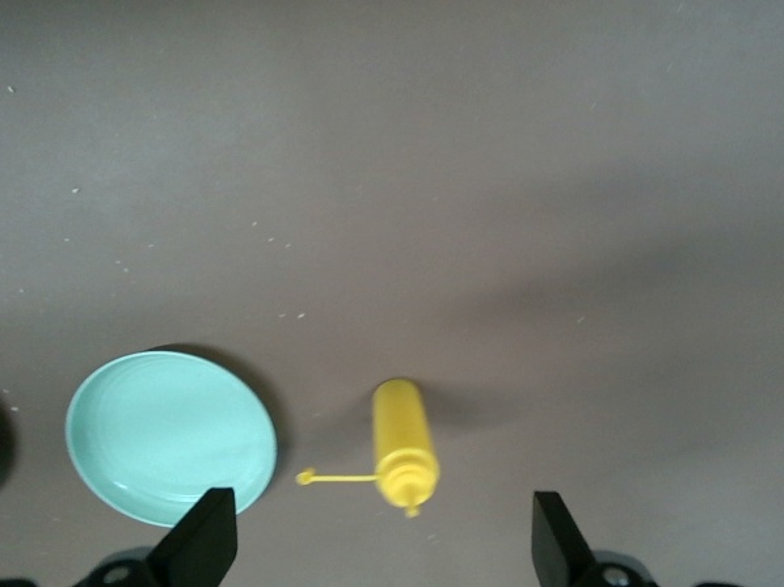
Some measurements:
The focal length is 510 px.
whats the distance to the mint-green plate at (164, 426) from the gripper fingers
Answer:
43.3 cm
Fingertips to the yellow bottle, what's the distance?
Answer:
22.2 cm
